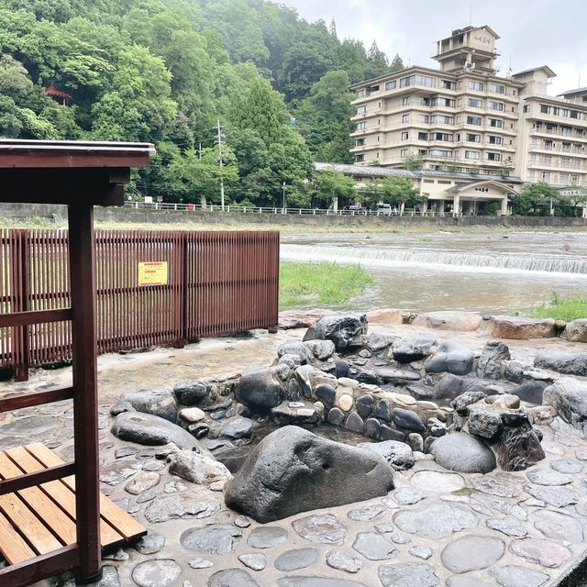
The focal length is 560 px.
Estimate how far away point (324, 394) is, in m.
6.918
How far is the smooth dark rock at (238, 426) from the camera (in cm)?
631.6
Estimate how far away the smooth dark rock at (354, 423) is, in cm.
666.0
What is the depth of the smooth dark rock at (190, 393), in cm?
646.5
